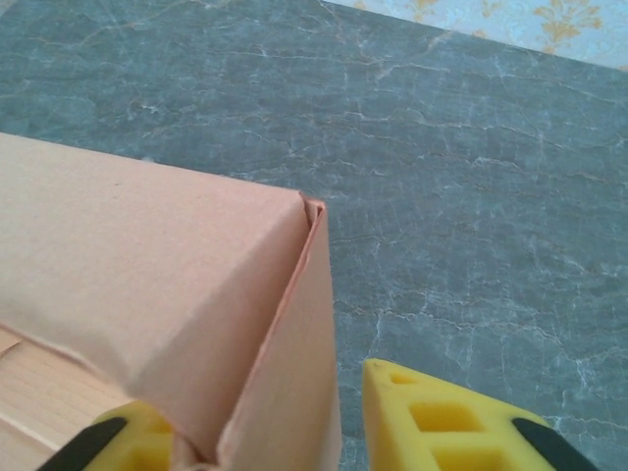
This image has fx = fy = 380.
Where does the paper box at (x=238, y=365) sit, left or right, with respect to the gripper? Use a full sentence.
From the hand's current position, the paper box is to the left.
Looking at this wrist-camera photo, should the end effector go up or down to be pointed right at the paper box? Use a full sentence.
Pointing the TCP at the paper box means moving it in the image up.
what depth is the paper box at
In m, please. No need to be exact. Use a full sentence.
The picture puts the paper box at a depth of 0.07m.
